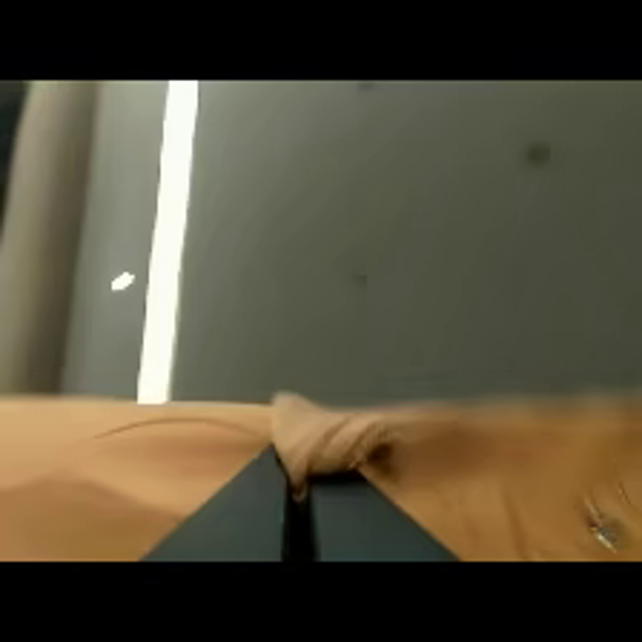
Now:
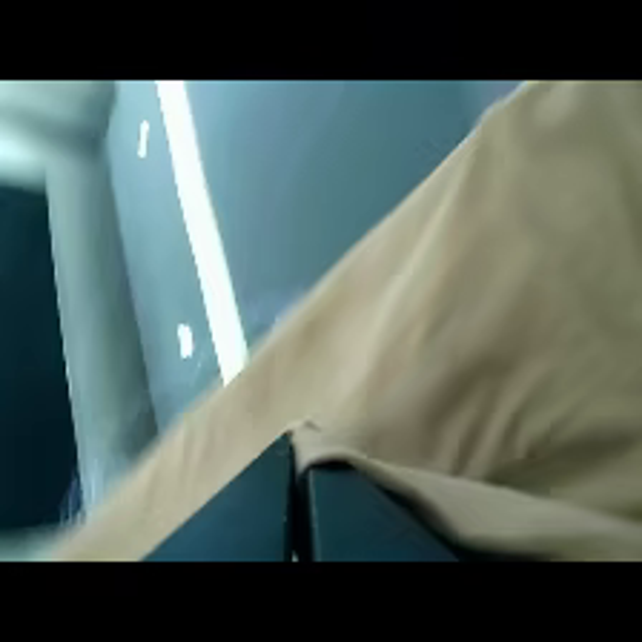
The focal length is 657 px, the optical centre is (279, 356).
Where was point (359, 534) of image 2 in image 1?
on the gripper
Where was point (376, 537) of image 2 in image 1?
on the gripper
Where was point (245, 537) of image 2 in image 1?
on the gripper
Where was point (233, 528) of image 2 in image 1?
on the gripper
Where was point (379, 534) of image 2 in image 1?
on the gripper
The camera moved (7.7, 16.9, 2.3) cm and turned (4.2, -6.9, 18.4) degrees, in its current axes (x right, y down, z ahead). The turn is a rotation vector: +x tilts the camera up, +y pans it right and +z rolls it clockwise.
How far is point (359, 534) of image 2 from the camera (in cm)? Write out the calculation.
Same point in image 1: it moves with the camera, so can't triangulate
Estimated depth ≈ 11.1 cm
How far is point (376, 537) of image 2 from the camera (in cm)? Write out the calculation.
Same point in image 1: it moves with the camera, so can't triangulate
Estimated depth ≈ 11.0 cm
